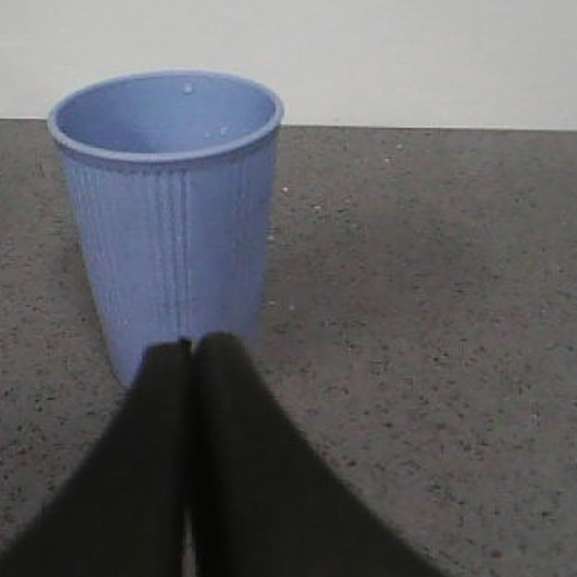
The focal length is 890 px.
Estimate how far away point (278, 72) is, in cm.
55.9
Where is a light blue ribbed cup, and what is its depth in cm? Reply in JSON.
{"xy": [145, 190], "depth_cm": 27.9}
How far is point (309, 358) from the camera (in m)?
0.353
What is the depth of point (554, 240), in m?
0.429
